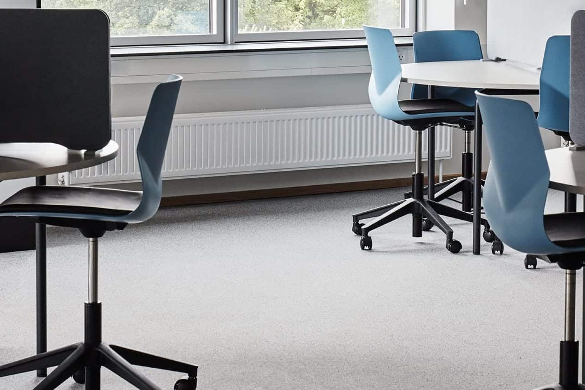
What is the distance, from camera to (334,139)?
26.5 ft

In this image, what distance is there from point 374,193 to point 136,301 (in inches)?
131

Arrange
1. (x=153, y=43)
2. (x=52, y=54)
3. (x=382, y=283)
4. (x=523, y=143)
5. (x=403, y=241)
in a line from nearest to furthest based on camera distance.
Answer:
(x=523, y=143) → (x=52, y=54) → (x=382, y=283) → (x=403, y=241) → (x=153, y=43)

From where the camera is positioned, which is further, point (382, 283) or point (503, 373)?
point (382, 283)

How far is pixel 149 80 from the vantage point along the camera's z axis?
741 cm

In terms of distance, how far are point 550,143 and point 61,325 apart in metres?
4.84

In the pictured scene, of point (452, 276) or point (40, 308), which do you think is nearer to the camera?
point (40, 308)

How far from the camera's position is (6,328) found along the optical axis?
474cm

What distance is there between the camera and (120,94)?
744 cm

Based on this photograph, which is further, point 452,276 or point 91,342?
point 452,276

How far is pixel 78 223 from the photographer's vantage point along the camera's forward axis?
3592 mm

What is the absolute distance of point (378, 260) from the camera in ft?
20.0

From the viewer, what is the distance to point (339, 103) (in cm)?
828

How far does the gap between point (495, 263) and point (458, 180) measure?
143cm

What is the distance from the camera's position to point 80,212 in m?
3.53

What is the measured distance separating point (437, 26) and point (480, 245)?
8.18 feet

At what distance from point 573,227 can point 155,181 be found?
109 cm

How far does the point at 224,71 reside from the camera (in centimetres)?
764

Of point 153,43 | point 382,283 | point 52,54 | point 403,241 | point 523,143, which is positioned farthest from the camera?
point 153,43

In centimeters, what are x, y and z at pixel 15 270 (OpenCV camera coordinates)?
(-120, 32, 587)

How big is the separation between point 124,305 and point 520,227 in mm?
2270

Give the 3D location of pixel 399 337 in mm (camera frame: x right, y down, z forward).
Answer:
(367, 487, 4644)

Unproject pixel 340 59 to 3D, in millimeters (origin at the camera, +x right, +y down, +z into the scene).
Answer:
(285, -804, 8045)
